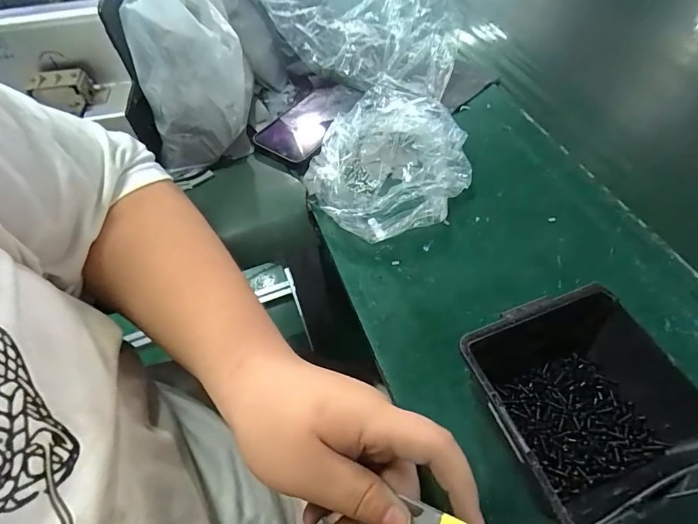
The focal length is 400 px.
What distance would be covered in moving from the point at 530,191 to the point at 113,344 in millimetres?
387

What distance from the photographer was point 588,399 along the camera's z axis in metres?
0.28

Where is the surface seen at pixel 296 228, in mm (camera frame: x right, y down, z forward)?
(-52, -33, 400)

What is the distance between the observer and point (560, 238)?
1.233 feet

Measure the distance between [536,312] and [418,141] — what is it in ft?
0.74

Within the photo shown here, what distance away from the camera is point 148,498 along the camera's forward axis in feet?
0.72

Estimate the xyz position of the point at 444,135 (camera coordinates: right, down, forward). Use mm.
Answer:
(99, -132, 420)

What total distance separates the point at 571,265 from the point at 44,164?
1.338 ft

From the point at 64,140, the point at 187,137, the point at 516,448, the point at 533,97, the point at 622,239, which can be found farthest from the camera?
the point at 533,97

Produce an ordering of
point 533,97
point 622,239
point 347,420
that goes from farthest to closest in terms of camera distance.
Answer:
point 533,97 → point 622,239 → point 347,420

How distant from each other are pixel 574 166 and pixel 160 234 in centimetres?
41.4

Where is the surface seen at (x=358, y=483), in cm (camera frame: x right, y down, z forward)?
(0.5, 10.8, 19.6)

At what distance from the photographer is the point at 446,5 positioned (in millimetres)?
554

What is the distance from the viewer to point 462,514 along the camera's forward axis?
18.7 cm

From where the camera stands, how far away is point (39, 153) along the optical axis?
240 millimetres

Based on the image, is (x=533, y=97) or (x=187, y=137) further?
(x=533, y=97)

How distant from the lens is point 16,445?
0.545ft

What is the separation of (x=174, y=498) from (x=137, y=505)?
0.083ft

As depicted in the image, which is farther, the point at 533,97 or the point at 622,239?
the point at 533,97

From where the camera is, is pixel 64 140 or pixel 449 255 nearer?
pixel 64 140

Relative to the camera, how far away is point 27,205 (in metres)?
0.23

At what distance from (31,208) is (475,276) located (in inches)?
12.95

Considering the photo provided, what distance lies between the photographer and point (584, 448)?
0.26m
